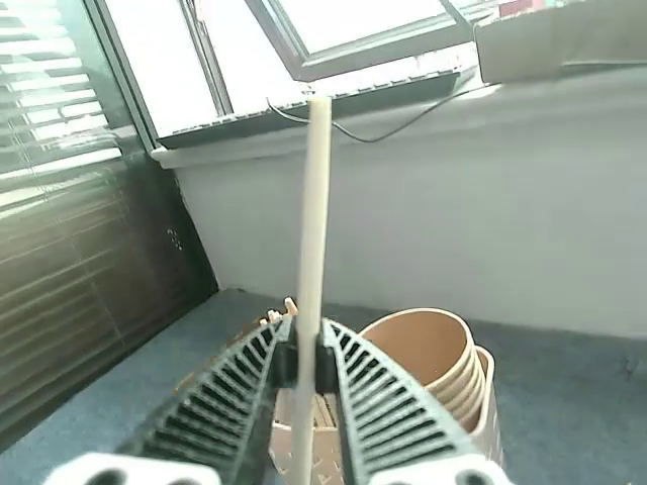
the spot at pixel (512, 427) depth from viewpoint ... 41 cm
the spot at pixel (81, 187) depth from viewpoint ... 69 cm
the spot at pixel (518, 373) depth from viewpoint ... 47 cm
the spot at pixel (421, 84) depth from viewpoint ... 44 cm
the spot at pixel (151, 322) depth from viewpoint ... 77 cm
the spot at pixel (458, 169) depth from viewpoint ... 49 cm
